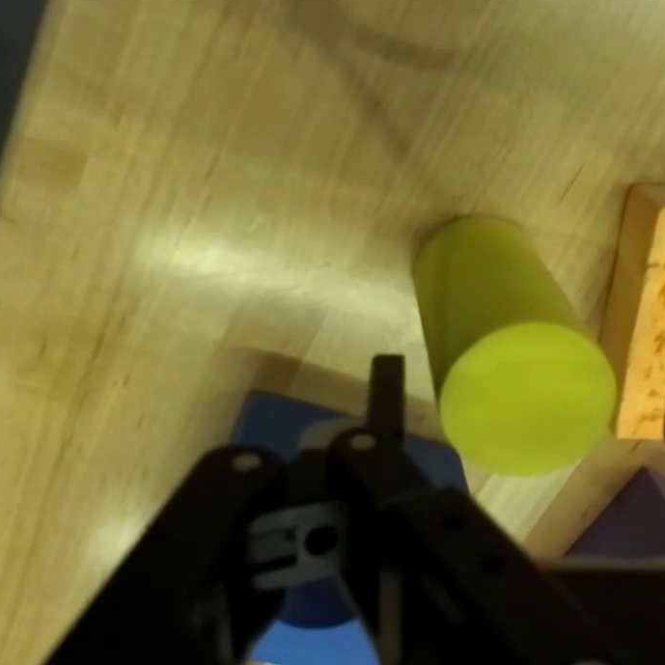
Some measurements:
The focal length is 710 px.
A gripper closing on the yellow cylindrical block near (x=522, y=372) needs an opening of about 3.5 cm.
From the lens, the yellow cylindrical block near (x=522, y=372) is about 14.5 cm away.
